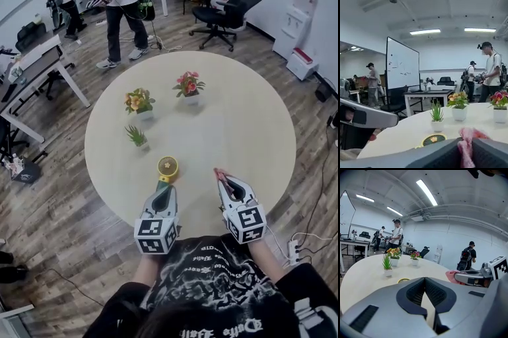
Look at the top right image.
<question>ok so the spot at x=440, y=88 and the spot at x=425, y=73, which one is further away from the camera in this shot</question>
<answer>The spot at x=425, y=73</answer>
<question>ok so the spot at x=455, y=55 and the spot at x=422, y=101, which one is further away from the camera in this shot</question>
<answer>The spot at x=455, y=55</answer>
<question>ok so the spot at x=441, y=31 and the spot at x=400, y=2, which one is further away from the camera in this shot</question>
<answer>The spot at x=441, y=31</answer>
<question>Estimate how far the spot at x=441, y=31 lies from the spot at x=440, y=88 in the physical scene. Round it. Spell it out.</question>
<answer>Thirteen feet</answer>
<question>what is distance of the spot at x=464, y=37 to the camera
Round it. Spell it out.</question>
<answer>Sixteen feet</answer>
